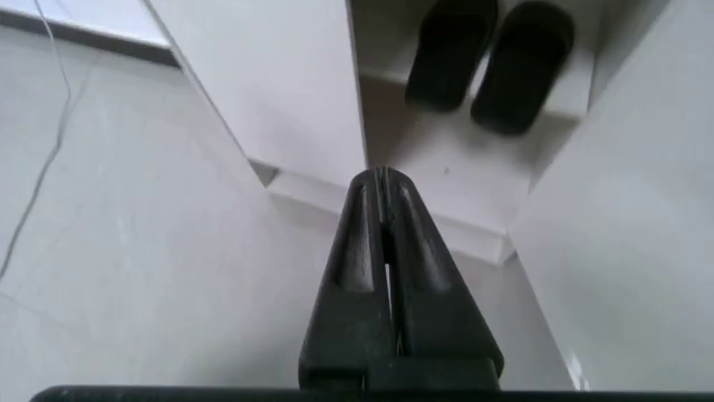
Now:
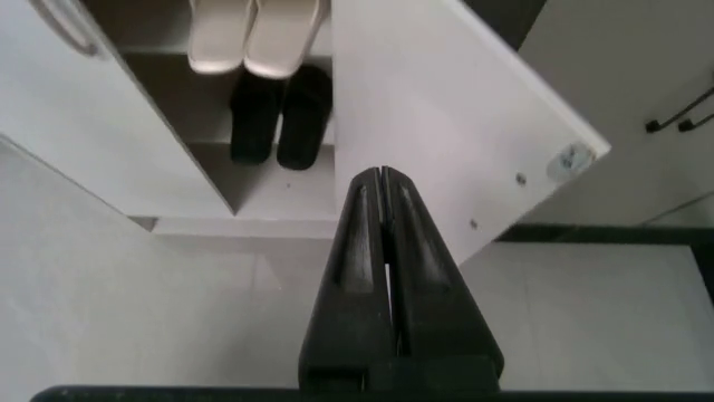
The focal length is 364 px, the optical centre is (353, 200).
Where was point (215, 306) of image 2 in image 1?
[314, 288]
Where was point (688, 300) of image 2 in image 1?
out of view
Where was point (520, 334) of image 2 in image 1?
out of view
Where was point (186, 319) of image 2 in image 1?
[279, 293]
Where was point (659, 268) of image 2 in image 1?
out of view
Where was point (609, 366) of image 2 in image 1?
out of view
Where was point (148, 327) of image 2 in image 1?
[238, 289]
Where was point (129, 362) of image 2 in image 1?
[209, 321]
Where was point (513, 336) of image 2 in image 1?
out of view
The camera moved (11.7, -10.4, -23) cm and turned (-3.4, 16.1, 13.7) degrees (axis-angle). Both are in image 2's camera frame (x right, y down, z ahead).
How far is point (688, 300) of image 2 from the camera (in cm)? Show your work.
Match in image 1: out of view, so can't triangulate
Depth by eye ≈ 106.0 cm
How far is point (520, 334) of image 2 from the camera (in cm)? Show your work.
Match in image 1: out of view, so can't triangulate
Depth by eye ≈ 101.7 cm
